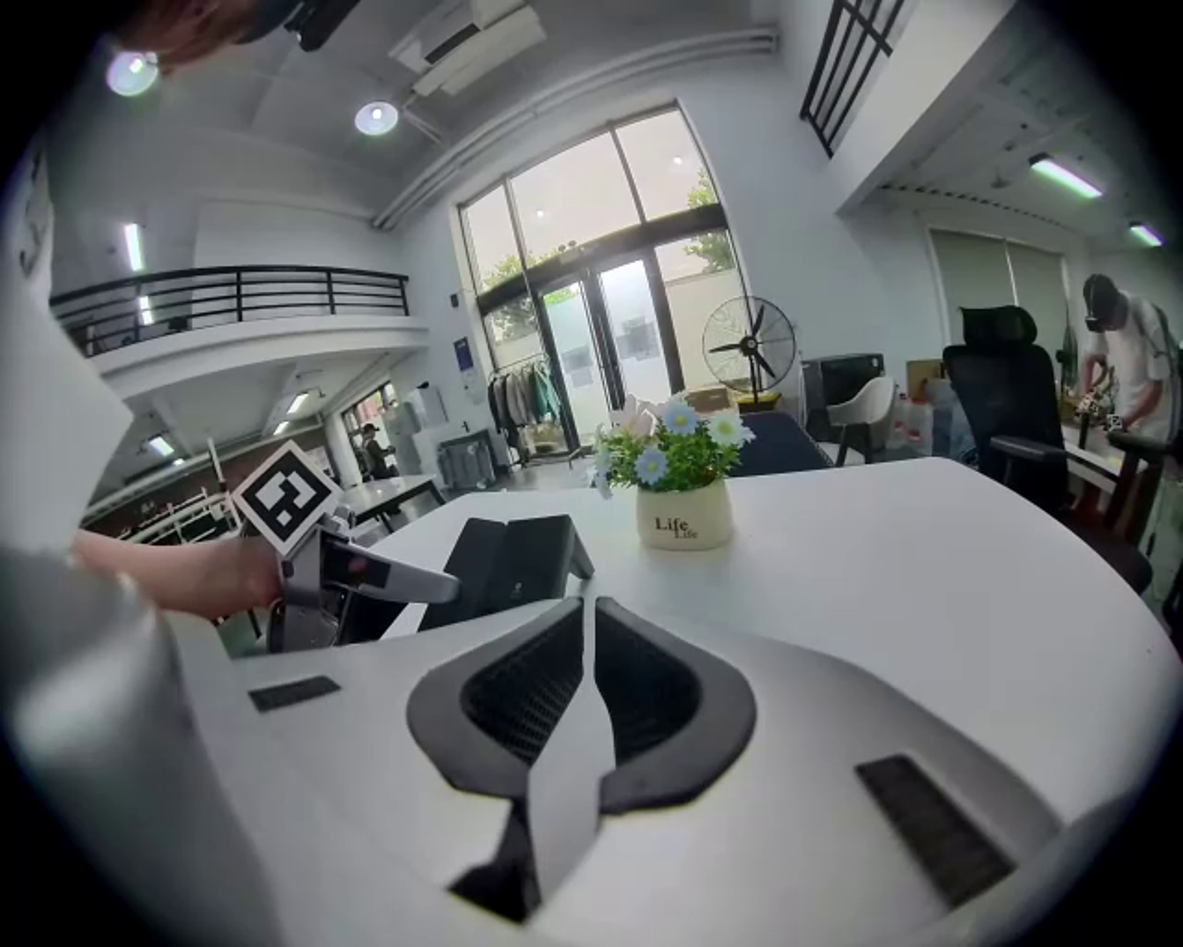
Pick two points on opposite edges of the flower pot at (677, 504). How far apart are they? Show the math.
Actual size: about 11.5 cm
Opposite edges: (636, 522), (731, 511)
Apparent size = sqrt((731 - 636)^2 + (522 - 511)^2) = 96 px
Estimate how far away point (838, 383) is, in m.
1.784
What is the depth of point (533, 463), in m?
4.131
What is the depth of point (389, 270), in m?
3.416
